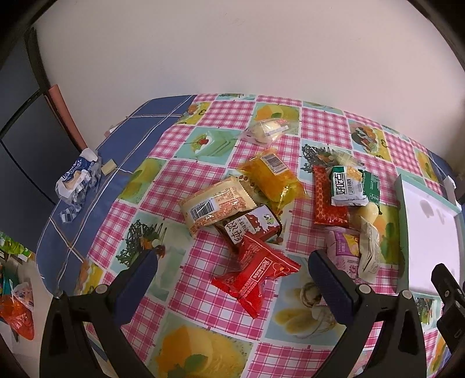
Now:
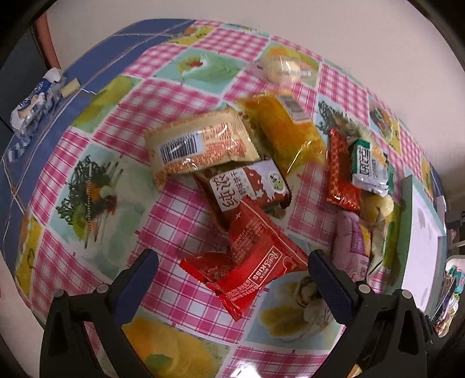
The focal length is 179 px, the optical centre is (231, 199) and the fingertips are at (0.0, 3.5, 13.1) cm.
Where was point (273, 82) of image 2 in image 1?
[263, 143]
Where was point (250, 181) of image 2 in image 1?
[250, 222]
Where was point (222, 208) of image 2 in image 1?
[234, 242]
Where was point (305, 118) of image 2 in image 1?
[283, 168]
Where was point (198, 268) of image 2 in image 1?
[222, 280]
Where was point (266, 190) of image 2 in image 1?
[262, 226]
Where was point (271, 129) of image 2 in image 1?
[261, 184]
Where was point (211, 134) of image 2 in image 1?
[220, 197]
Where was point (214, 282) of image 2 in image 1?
[232, 286]
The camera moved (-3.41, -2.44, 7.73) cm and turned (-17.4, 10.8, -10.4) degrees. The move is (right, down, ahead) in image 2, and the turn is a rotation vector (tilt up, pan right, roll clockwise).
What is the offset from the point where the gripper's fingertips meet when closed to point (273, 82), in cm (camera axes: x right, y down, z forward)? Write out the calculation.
Match in image 1: (263, 143)
Lens distortion: too large to triangulate
Estimated depth ≈ 22.6 cm
Right of the camera ≈ 6.4 cm
Down from the camera ≈ -17.8 cm
Offset = (right, down, depth) − fingertips = (6.4, -17.8, 22.6) − (0.0, 3.5, 13.1) = (6.4, -21.3, 9.5) cm
Between the fingers? no
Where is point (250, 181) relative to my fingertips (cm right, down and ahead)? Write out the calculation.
Match in image 1: (250, 222)
Lens distortion: small
Without the rotation = (250, 222) rotated by (17.4, -10.8, 10.4) degrees = (217, 167)
Parallax in x = 217 − 250 = -33 px
Pixels from centre = 217 − 231 = -14 px
Depth = (focal length × move right − pixels from centre × move ahead) / parallax = (179 × (-3.41) − (-14) × 7.73) / (-33) = (-610.39 − (-108.22)) / (-33) = -502.17 / (-33) = 15.2 cm
Right of the camera = (x − centre x) × depth / focal length = (250 − 231) × 15.2 / 179 = 1.6 cm
Down from the camera = (y − centre y) × depth / focal length = (181 − 199) × 15.2 / 179 = -1.5 cm
Offset = (right, down, depth) − fingertips = (1.6, -1.5, 15.2) − (0.0, 3.5, 13.1) = (1.6, -5.0, 2.1) cm
Between the fingers? no
